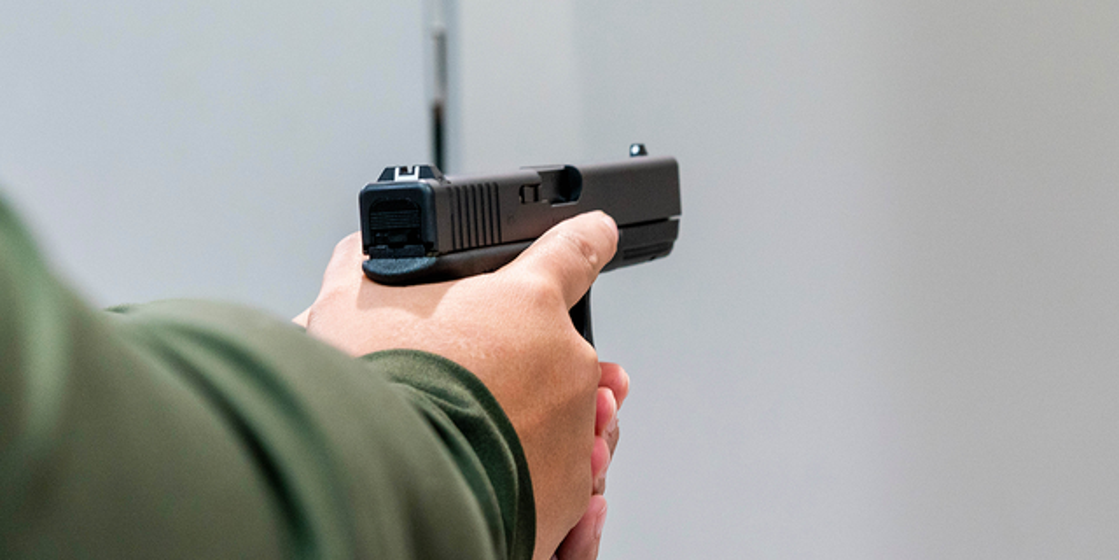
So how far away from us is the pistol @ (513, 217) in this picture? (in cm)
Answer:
48.0
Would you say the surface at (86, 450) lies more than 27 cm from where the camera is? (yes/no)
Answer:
No
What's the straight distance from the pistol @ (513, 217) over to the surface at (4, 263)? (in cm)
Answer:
30.0
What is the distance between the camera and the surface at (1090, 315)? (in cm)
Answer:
62.2
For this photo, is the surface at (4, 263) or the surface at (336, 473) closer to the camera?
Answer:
surface at (4, 263)
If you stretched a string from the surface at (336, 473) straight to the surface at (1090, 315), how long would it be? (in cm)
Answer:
54.9
